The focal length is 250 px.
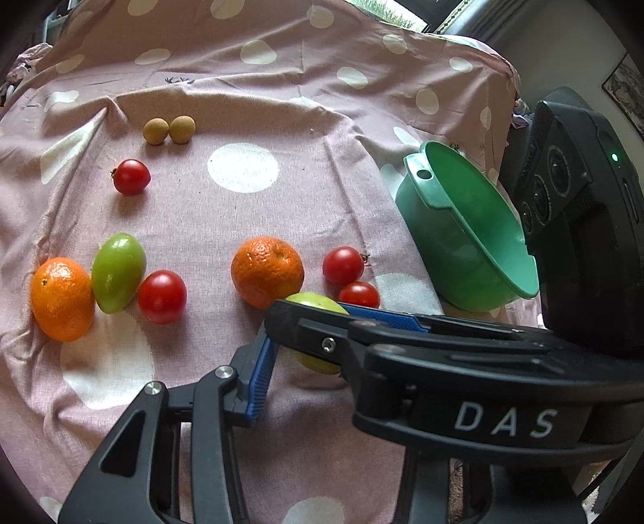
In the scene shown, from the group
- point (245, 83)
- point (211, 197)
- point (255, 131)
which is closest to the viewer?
point (211, 197)

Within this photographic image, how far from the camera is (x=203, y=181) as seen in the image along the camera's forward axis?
0.605 ft

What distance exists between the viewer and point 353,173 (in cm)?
23.5

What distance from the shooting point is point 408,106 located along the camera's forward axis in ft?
1.530

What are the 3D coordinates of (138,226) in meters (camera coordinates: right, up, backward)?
(-0.134, 0.027, -0.141)

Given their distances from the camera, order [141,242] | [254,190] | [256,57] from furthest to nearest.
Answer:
[256,57] > [254,190] > [141,242]

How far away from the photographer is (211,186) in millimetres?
185

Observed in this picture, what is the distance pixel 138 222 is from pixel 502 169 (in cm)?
87.5

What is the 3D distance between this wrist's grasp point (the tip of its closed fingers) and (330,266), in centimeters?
5.5

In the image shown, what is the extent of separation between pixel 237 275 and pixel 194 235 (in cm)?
5.8

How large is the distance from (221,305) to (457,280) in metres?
0.187

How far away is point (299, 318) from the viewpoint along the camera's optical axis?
0.095 metres

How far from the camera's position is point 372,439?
0.125 meters

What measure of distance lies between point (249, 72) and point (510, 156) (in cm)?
78.6

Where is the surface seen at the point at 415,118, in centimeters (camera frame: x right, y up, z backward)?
(21.4, 33.8, -47.2)

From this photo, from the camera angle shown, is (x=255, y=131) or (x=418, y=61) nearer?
(x=255, y=131)

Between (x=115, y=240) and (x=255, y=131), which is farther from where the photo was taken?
(x=255, y=131)

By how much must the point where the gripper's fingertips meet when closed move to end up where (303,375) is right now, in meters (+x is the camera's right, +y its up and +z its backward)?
(-0.011, -0.029, -0.002)

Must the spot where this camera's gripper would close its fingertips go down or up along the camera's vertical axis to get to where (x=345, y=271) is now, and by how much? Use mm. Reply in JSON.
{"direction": "up", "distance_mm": 30}

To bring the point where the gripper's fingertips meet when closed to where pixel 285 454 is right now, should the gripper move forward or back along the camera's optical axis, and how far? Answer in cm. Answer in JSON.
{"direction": "back", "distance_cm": 3.3}

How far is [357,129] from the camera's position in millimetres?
274

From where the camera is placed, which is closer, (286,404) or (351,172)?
(286,404)

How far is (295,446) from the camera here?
0.331 feet

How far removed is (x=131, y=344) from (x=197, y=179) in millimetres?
141

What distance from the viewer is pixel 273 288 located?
0.431ft

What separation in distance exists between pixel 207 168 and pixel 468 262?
0.772 ft

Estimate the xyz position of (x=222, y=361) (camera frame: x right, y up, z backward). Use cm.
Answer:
(-5.9, -5.7, -12.9)
